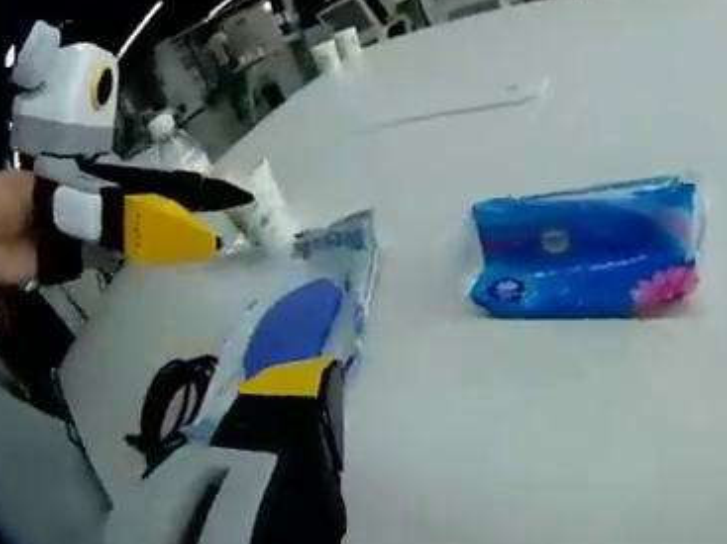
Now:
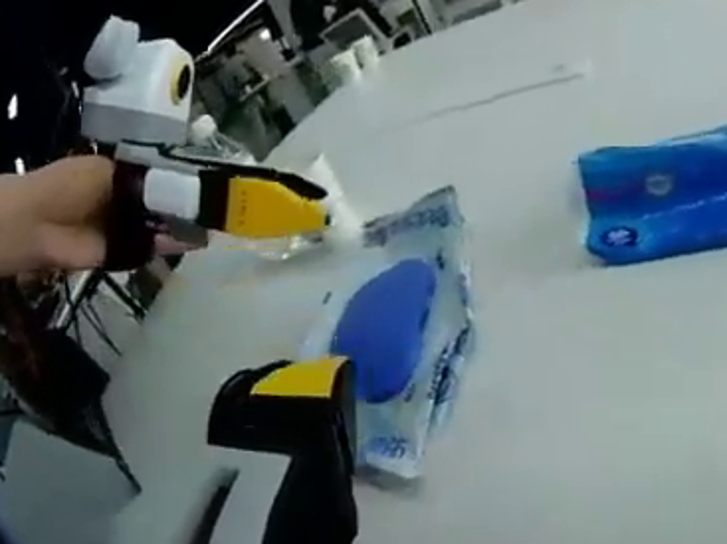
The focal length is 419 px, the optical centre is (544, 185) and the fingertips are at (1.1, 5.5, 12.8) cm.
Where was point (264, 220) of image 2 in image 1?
[158, 243]
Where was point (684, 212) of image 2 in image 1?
[577, 274]
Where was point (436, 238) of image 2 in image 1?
[348, 260]
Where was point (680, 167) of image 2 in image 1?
[578, 225]
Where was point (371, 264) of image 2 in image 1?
[293, 276]
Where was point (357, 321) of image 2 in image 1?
[269, 333]
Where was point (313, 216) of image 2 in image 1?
[206, 240]
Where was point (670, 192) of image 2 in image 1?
[566, 251]
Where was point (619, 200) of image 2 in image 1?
[516, 251]
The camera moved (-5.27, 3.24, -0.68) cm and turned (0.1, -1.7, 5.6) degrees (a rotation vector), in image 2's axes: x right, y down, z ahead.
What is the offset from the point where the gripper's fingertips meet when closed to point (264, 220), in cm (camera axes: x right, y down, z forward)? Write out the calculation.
In image 1: (158, 243)
Lens distortion: too large to triangulate
Depth ≈ 15.5 cm
Right of the camera ≈ -12.4 cm
Down from the camera ≈ 1.5 cm
From the fingertips = (right, down, depth) - fingertips = (-12.4, 1.5, 15.5) - (1.1, 5.5, 12.8) = (-13.5, -4.0, 2.7) cm
Between the fingers? no
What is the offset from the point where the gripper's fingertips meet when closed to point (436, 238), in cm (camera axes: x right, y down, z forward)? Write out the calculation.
In image 1: (348, 260)
Lens distortion: too large to triangulate
Depth ≈ 29.7 cm
Right of the camera ≈ -7.8 cm
Down from the camera ≈ 3.9 cm
From the fingertips = (right, down, depth) - fingertips = (-7.8, 3.9, 29.7) - (1.1, 5.5, 12.8) = (-8.9, -1.6, 16.9) cm
Between the fingers? no
